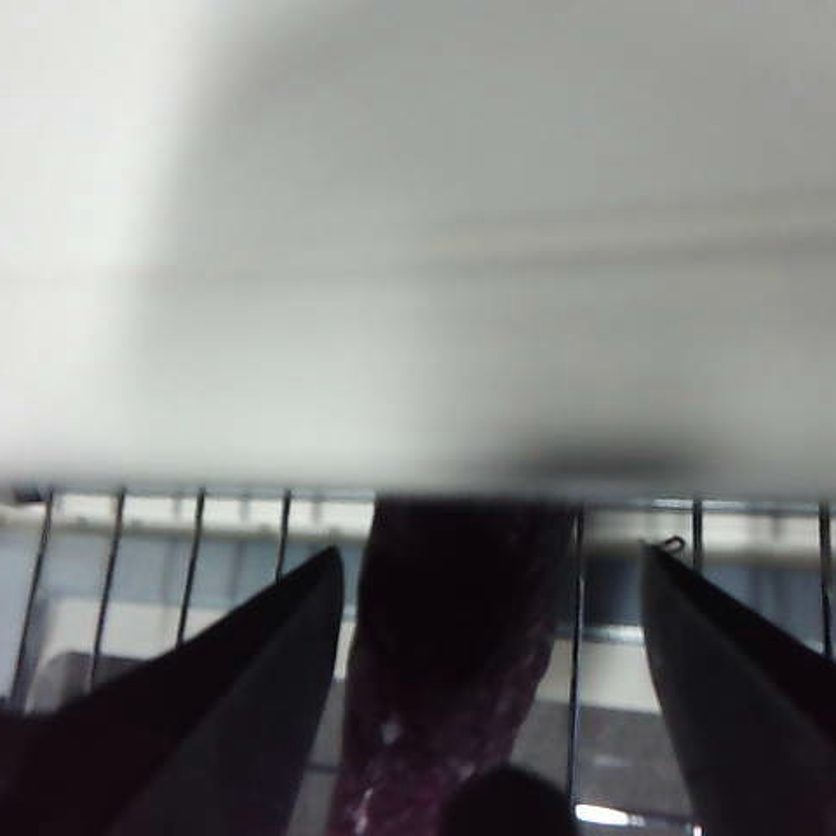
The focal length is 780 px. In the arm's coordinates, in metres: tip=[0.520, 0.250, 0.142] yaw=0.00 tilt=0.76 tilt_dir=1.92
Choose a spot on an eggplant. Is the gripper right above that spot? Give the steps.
Eggplant: at (451, 662)
Where the gripper would land: (514, 607)
Gap right in the image ~ -0.010 m
Gap up in the image ~ -0.008 m
Image right, in the arm's axes = (cos(yaw), sin(yaw)) = (cos(0.00), sin(0.00)) = (1.000, 0.000)
Image up, in the arm's axes = (-sin(yaw), cos(yaw)) = (0.000, 1.000)
Move = gap right * image right + gap up * image up = -0.010 * (1.000, 0.000) + (-0.008) * (0.000, 1.000) = (-0.010, -0.008) m
New position = tip + move = (0.520, 0.250) + (-0.010, -0.008) = (0.510, 0.242) m
Distance to move = sqrt((-0.010)**2 + (-0.008)**2) = 0.013 m
Lined up (within 0.02 m)? 0.013 < 0.02, so yes
